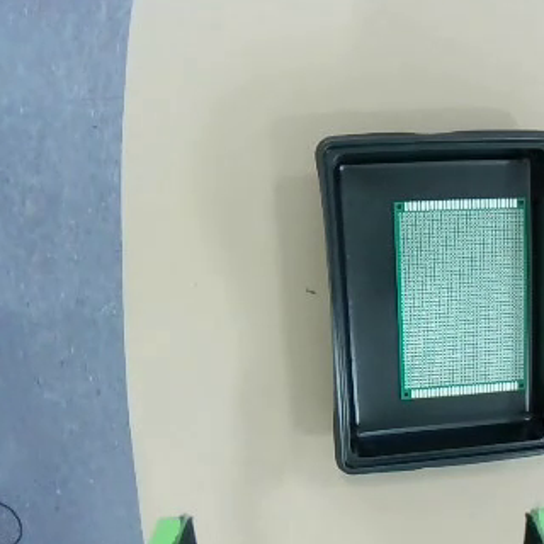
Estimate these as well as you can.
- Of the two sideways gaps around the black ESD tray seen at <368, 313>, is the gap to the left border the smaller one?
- No
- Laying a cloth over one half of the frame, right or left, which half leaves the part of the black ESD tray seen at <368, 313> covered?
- Right
